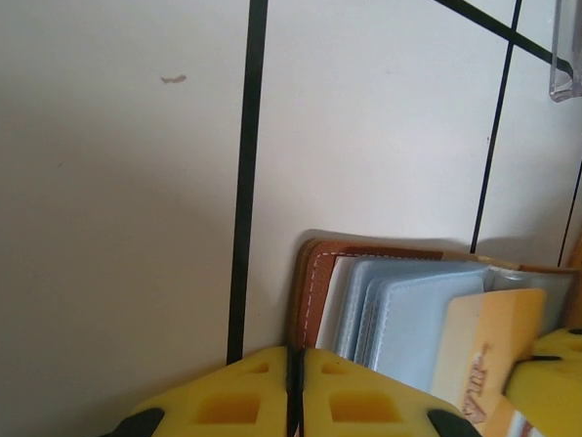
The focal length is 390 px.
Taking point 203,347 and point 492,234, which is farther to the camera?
point 492,234

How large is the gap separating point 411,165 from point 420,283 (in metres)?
0.033

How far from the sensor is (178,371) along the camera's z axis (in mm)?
77

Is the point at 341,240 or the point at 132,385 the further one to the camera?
the point at 341,240

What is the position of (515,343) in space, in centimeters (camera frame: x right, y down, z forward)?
(8.3, 4.6, 14.1)

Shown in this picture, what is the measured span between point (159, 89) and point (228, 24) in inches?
0.69

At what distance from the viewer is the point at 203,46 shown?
67 mm

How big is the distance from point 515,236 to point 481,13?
0.303ft

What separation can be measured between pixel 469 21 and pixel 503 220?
0.078 metres

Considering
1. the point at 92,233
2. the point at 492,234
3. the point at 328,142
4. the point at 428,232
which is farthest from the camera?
the point at 492,234

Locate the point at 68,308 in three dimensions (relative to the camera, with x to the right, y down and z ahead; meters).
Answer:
(-0.036, 0.015, 0.062)

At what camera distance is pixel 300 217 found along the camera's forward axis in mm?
88

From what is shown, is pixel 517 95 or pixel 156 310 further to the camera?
pixel 517 95

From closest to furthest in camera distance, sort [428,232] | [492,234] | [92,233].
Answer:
[92,233]
[428,232]
[492,234]

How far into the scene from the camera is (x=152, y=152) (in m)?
0.065

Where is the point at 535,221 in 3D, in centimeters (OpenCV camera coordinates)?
(11.1, 0.1, 17.5)

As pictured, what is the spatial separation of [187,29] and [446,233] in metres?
0.101

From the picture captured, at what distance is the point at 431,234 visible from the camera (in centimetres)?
12.3

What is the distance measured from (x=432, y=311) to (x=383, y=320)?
0.80 inches

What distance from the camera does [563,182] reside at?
0.613 ft

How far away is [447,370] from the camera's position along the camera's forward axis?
11.7cm

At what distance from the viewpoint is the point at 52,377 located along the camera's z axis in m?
0.062

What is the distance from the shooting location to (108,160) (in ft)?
0.202
